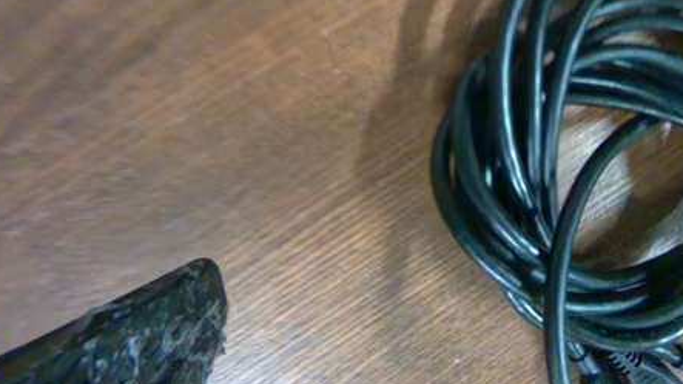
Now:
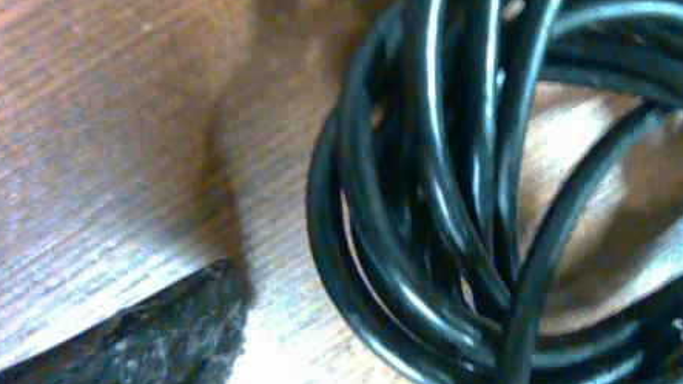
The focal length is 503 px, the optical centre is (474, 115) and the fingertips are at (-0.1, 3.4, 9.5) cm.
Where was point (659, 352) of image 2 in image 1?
[658, 291]
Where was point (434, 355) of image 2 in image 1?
[507, 265]
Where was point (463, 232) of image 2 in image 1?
[523, 187]
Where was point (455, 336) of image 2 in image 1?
[520, 252]
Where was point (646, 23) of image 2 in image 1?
[633, 64]
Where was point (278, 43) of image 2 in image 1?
[408, 81]
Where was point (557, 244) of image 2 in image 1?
[581, 201]
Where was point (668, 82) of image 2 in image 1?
[650, 100]
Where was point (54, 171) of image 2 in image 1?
[278, 159]
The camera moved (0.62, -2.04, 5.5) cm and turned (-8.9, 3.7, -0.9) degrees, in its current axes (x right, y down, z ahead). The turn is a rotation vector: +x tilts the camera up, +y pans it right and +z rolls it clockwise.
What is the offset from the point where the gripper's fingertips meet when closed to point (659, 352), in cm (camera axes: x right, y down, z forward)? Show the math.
In image 1: (658, 291)
Lens distortion: small
Corrected for the turn = (658, 291) rotated by (8.9, -3.7, 0.9) degrees = (613, 207)
Shift in y = 207 − 352 = -145 px
Pixels from centre = 207 − 115 = 92 px
Depth = (focal length × move down − pixels from centre × move ahead) ÷ shift = (503 × (-2.04) − 92 × 5.5) ÷ (-145) = (-1026.12 − 506) ÷ (-145) = -1532.12 ÷ (-145) = 10.6 cm
Right of the camera = (x − centre x) × depth ÷ focal length = (659 − 474) × 10.6 ÷ 503 = 3.9 cm
Down from the camera = (y − centre y) × depth ÷ focal length = (352 − 115) × 10.6 ÷ 503 = 5.0 cm
From the fingertips = (right, down, depth) − fingertips = (3.9, 5.0, 10.6) − (-0.1, 3.4, 9.5) = (4.0, 1.6, 1.1) cm
Between the fingers? no
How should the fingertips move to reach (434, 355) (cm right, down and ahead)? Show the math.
In image 1: (507, 265)
Lens distortion: small
Corrected for the turn = (507, 265) rotated by (8.9, -3.7, 0.9) degrees = (472, 183)
Shift in y = 183 − 355 = -172 px
Pixels from centre = 183 − 115 = 68 px
Depth = (focal length × move down − pixels from centre × move ahead) ÷ shift = (503 × (-2.04) − 68 × 5.5) ÷ (-172) = (-1026.12 − 374) ÷ (-172) = -1400.12 ÷ (-172) = 8.1 cm
Right of the camera = (x − centre x) × depth ÷ focal length = (434 − 474) × 8.1 ÷ 503 = -0.6 cm
Down from the camera = (y − centre y) × depth ÷ focal length = (355 − 115) × 8.1 ÷ 503 = 3.9 cm
From the fingertips = (right, down, depth) − fingertips = (-0.6, 3.9, 8.1) − (-0.1, 3.4, 9.5) = (-0.5, 0.5, -1.4) cm
Between the fingers? yes
